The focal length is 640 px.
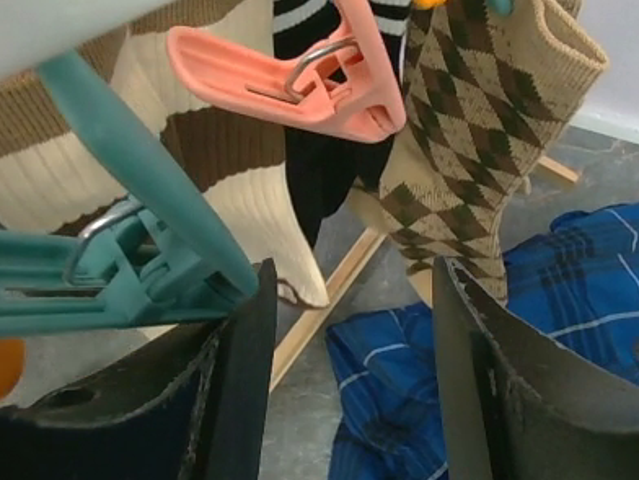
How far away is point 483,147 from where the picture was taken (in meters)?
0.296

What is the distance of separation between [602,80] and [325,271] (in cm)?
36.0

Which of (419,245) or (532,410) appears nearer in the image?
(532,410)

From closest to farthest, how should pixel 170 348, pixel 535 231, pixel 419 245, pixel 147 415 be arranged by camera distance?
pixel 147 415 → pixel 170 348 → pixel 419 245 → pixel 535 231

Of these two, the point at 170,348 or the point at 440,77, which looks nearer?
the point at 170,348

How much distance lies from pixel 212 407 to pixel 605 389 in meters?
0.050

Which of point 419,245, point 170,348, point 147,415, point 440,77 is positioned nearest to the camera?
point 147,415

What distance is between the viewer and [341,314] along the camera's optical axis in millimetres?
601

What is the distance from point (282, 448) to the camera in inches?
22.02

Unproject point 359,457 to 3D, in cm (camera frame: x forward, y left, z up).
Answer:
(53.1, -3.3, -17.7)

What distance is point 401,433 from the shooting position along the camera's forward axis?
0.509m

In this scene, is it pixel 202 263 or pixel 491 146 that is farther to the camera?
pixel 491 146

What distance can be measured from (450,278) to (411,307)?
1.518ft

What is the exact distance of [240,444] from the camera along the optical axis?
105 millimetres

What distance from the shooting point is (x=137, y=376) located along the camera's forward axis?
85 mm

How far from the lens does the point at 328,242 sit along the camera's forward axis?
0.640 meters

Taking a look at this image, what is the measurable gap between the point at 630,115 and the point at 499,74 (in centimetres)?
51.9

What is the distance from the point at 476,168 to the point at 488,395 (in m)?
0.241

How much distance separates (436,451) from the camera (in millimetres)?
496

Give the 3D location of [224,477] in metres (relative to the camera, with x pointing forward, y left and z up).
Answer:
(0.094, 0.013, -0.034)

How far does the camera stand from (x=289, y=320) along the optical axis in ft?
1.995

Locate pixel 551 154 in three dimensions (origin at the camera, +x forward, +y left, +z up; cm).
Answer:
(67.6, -25.3, 9.3)

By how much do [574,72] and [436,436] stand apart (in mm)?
359
